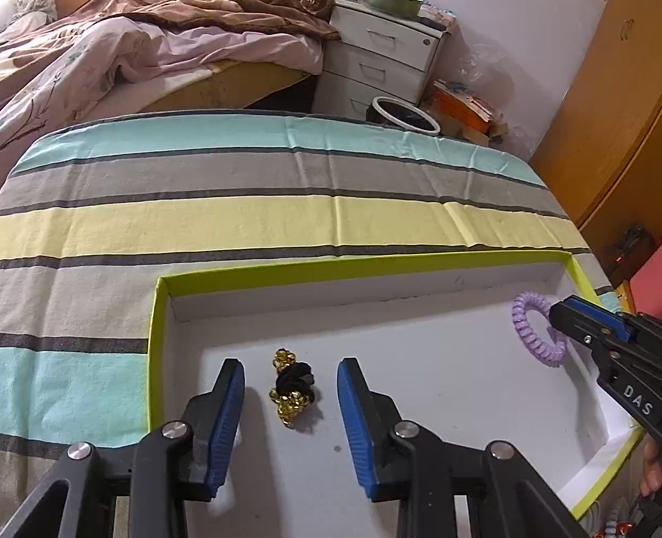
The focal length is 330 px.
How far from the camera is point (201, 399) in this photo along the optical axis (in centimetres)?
8.9

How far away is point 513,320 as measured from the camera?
188 millimetres

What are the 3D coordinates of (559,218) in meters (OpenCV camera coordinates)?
(0.272, -0.062, 0.312)

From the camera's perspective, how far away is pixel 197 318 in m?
0.13

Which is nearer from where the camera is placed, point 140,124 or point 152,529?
point 152,529

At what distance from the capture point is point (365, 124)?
11.58 inches

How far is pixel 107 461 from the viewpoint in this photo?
5.9 centimetres

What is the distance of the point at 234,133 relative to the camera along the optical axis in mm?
240

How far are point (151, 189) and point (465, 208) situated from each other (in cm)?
23.9

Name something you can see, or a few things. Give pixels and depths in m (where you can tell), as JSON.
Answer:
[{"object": "black-and-gold hair tie", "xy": [292, 387]}, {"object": "tray", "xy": [350, 277], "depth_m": 0.149}]

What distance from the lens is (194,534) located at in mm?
82

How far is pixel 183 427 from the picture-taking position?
0.239ft

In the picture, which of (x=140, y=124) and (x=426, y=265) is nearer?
(x=426, y=265)

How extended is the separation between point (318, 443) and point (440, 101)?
1406 millimetres

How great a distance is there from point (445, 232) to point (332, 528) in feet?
0.66

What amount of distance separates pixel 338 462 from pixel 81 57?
0.63 m

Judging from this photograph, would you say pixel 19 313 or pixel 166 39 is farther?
pixel 166 39

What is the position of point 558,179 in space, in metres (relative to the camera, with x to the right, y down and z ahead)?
(0.856, -0.338, 0.963)
